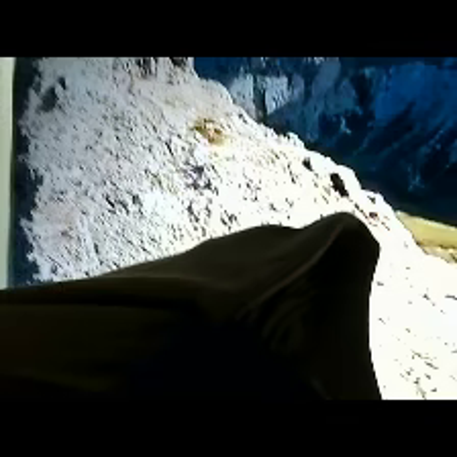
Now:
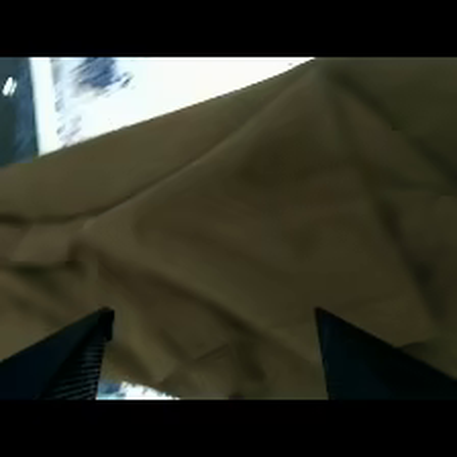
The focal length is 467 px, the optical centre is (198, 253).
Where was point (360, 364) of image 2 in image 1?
on the gripper
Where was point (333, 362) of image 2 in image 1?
on the gripper
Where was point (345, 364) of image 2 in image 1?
on the gripper
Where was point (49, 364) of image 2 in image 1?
on the gripper
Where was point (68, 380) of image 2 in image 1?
on the gripper
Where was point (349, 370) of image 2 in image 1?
on the gripper
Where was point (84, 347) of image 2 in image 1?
on the gripper
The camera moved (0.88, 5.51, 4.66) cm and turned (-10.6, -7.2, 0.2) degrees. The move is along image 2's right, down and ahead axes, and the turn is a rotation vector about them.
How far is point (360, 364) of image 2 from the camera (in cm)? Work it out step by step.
In image 1: it moves with the camera, so can't triangulate
Depth by eye ≈ 12.8 cm
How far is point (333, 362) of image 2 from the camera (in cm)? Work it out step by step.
In image 1: it moves with the camera, so can't triangulate
Depth by eye ≈ 14.8 cm
